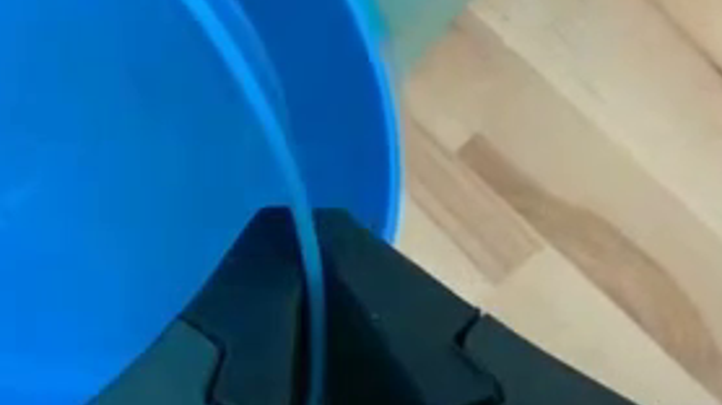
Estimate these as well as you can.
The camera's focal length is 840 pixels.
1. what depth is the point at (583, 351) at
34.1 cm.
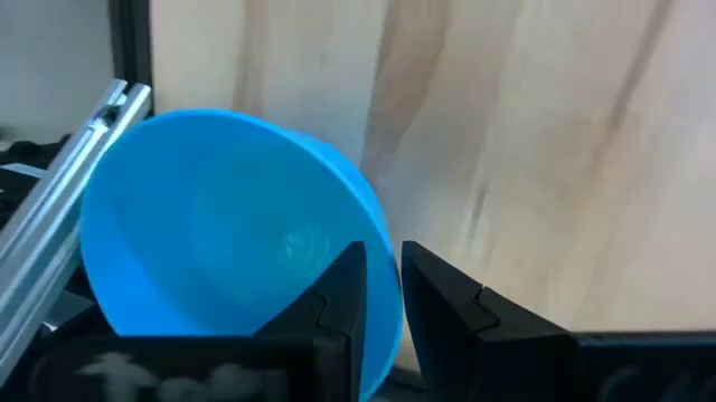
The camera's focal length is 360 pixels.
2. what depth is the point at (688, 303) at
12.9 cm.
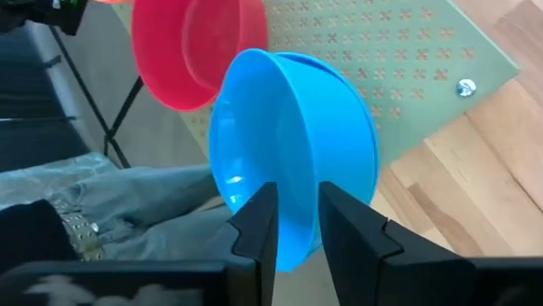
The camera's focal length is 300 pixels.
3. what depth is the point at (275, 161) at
20.2 cm.
